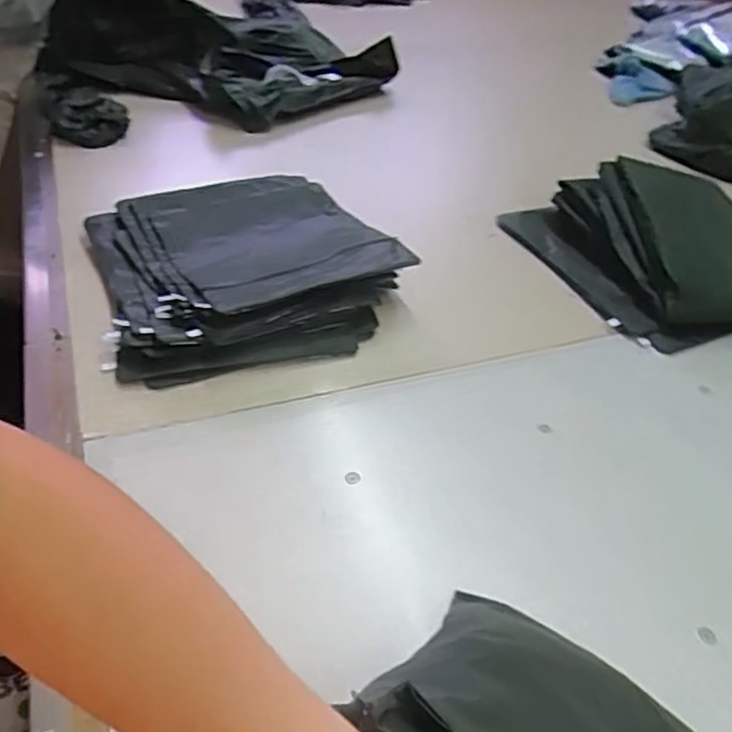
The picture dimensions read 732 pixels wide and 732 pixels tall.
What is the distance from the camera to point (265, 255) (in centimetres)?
86.6

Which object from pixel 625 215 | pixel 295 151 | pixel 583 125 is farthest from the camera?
pixel 583 125

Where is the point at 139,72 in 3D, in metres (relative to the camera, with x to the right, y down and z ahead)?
(-0.434, -0.563, 1.274)

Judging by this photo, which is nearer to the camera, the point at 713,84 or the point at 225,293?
the point at 225,293

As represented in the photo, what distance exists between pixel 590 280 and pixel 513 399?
11.54 inches

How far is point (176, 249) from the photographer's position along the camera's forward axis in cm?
87.5

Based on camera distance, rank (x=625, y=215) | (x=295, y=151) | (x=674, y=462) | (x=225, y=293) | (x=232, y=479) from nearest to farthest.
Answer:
(x=232, y=479)
(x=674, y=462)
(x=225, y=293)
(x=625, y=215)
(x=295, y=151)

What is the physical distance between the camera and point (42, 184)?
993 mm

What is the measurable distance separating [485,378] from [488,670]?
0.406 meters

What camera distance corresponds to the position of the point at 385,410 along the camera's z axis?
0.703 meters

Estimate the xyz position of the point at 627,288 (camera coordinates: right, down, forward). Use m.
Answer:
(0.353, -0.104, 0.896)

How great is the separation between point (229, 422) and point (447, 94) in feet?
3.481

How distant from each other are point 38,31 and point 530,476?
128.0 cm

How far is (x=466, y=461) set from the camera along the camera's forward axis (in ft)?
2.167

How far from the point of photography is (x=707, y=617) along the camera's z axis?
569mm

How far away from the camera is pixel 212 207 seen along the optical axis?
0.954 meters

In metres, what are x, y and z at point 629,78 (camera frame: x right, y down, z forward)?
(0.637, -0.697, 1.608)

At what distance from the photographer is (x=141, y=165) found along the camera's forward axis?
114.2 cm

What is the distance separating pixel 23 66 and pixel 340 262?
0.911 metres

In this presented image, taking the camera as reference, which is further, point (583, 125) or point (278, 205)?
point (583, 125)

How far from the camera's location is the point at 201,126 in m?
1.226

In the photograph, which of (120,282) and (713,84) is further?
(713,84)

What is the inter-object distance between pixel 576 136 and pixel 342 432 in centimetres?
120.1
